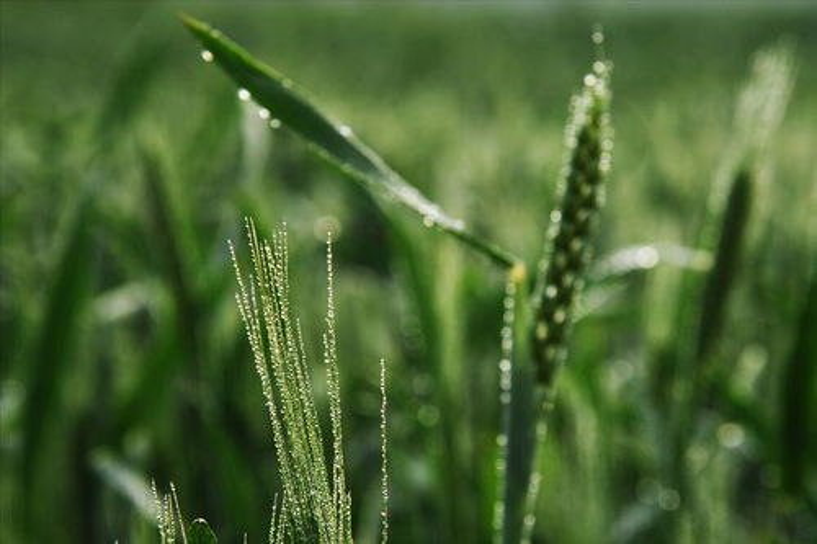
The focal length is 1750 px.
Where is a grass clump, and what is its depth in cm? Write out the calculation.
Pixel: (296, 401)
Opposite edges: (247, 221), (329, 541)
Apparent size = √((329 − 247)² + (541 − 221)²) = 330 px
Physical size ≈ 7.8 cm
Depth = focal length × physical size / apparent size = 1750 × 7.8 / 330 = 41.4 cm
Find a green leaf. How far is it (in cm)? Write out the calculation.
Pixel: (329, 136)
Opposite edges: (182, 18), (508, 267)
Apparent size = √((508 − 182)² + (267 − 18)²) = 410 px
Physical size ≈ 12.5 cm
Depth = focal length × physical size / apparent size = 1750 × 12.5 / 410 = 53.4 cm
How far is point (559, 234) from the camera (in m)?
0.522
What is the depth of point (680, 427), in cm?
68.7
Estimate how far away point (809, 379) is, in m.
0.757
